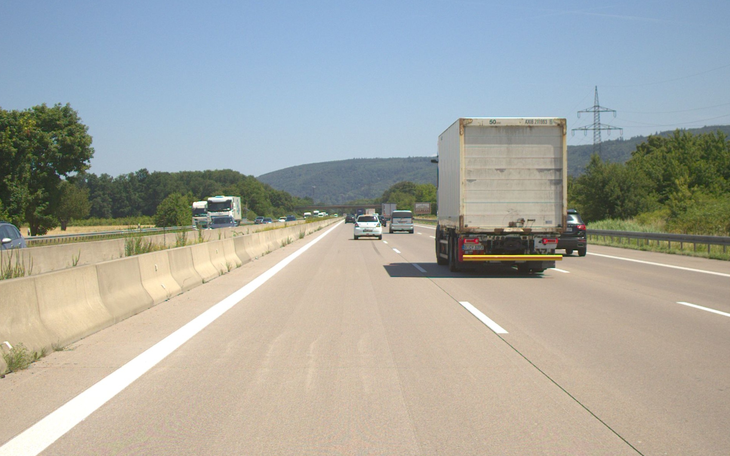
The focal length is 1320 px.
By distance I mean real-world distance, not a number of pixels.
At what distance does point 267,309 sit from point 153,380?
8843 millimetres

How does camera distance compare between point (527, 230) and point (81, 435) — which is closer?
point (81, 435)

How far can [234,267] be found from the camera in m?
33.1

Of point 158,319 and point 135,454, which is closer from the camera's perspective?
point 135,454

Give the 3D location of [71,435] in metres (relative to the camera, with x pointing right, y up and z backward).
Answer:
(-2.03, -1.42, -9.09)

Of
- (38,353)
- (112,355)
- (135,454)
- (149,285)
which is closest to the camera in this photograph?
(135,454)

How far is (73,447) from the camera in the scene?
862 centimetres

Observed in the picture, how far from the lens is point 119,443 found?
28.7ft

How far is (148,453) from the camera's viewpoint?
8473 mm

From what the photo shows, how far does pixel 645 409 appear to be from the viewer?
1035 centimetres

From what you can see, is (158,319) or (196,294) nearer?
(158,319)

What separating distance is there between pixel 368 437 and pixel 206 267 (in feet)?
65.4

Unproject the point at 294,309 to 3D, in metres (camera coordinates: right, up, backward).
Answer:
(-1.12, -1.29, -20.96)

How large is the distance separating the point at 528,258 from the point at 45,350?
18143mm

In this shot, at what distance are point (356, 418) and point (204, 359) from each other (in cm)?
429

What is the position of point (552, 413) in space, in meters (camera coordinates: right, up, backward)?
(1.45, -1.43, -10.21)

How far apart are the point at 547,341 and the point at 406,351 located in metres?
2.07

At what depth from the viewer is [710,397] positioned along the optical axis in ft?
36.1

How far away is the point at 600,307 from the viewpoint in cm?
2133

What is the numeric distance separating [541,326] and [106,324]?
228 inches

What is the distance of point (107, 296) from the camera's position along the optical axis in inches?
698

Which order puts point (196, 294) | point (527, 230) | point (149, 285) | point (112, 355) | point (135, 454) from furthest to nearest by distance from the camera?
point (527, 230) → point (196, 294) → point (149, 285) → point (112, 355) → point (135, 454)

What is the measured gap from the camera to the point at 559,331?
56.3ft
